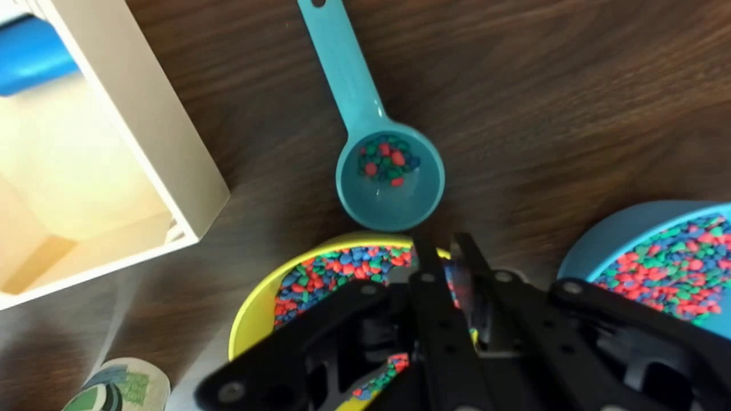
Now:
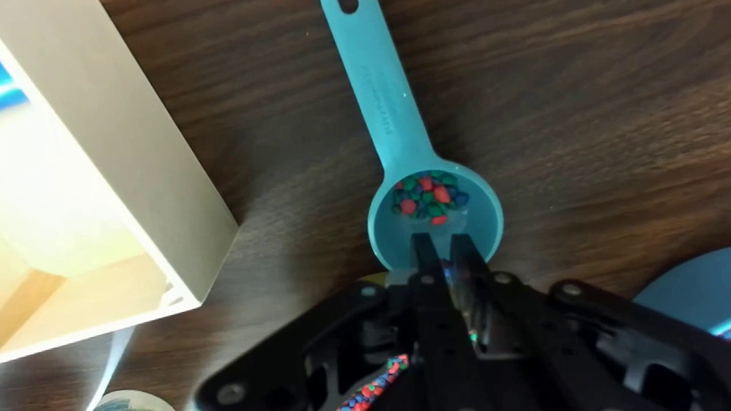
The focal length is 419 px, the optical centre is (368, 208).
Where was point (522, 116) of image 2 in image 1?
[459, 93]
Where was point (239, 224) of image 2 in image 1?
[230, 190]
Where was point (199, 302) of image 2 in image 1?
[197, 239]
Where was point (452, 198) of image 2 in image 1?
[406, 162]
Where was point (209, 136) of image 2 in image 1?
[206, 112]
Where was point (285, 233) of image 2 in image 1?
[269, 198]
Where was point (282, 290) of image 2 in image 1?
[267, 252]
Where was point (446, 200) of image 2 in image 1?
[402, 163]
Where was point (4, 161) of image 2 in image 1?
[33, 135]
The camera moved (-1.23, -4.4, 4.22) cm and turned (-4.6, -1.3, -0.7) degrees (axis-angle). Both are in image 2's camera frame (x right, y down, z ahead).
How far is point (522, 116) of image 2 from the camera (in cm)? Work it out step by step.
In image 1: (459, 93)
Lens distortion: small
With the camera's turn undone = (459, 93) rotated by (4.6, 1.3, 0.7) degrees = (473, 56)
Parallax in y = 56 - 116 = -60 px
Pixels from centre = 56 - 208 = -152 px
Depth = (focal length * move down - pixels from centre * move ahead) / parallax = (419 * (-4.4) - (-152) * 4.22) / (-60) = (-1843.6 - (-641.44)) / (-60) = -1202.16 / (-60) = 20.0 cm
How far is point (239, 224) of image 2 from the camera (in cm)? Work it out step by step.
In image 1: (230, 190)
Lens distortion: small
With the camera's turn undone = (230, 190) rotated by (4.6, 1.3, 0.7) degrees = (240, 155)
Parallax in y = 155 - 224 = -69 px
Pixels from centre = 155 - 208 = -53 px
Depth = (focal length * move down - pixels from centre * move ahead) / parallax = (419 * (-4.4) - (-53) * 4.22) / (-69) = (-1843.6 - (-223.66)) / (-69) = -1619.94 / (-69) = 23.5 cm
